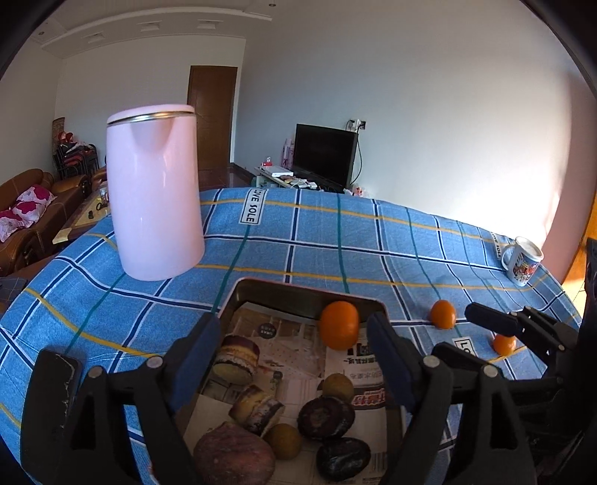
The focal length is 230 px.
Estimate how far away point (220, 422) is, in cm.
13.5
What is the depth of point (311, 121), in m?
2.001
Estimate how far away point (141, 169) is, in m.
0.195
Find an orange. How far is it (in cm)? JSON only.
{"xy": [338, 320], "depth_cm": 19.6}
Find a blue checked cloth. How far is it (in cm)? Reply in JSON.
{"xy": [405, 258], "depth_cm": 37.6}
